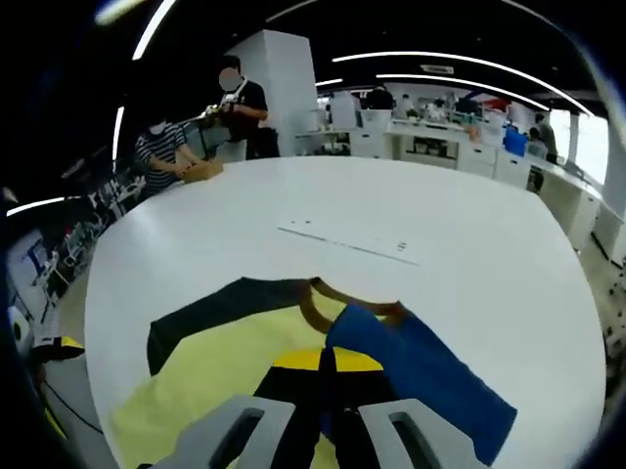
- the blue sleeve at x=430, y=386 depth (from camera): 15.0 cm
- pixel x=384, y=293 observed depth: 26.7 cm
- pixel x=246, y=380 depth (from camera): 17.0 cm
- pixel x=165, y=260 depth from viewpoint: 40.8 cm
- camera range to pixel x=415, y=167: 69.1 cm
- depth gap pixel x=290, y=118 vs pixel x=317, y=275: 206.7 cm
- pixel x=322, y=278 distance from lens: 30.6 cm
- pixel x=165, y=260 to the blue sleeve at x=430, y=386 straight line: 56.8 cm
